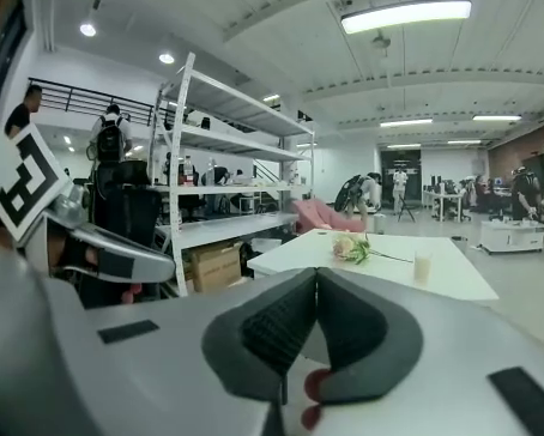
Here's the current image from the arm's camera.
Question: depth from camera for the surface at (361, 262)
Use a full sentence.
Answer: The image puts the surface at (361, 262) at a depth of 0.62 m.

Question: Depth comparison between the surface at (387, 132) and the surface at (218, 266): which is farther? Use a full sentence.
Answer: In terms of distance to the camera, between the surface at (387, 132) and the surface at (218, 266) the larger belongs to the surface at (387, 132).

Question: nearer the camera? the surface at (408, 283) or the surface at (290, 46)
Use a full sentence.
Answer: Of the surface at (408, 283) and the surface at (290, 46), the shallower in depth is the surface at (408, 283).

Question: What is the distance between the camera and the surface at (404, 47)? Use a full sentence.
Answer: The camera sees the surface at (404, 47) at a depth of 1.27 m.

